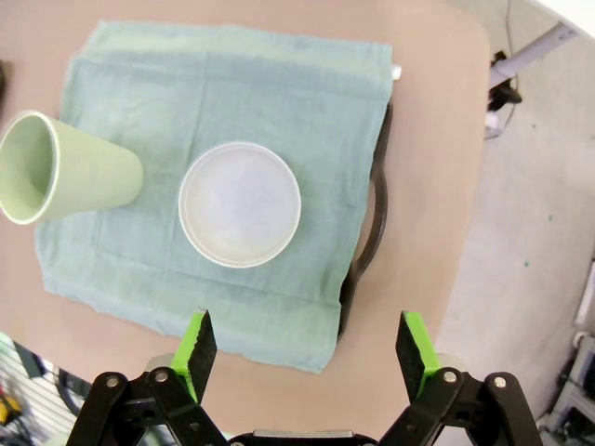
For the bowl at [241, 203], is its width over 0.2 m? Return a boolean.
False
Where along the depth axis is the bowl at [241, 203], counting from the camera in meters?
~0.344 m.
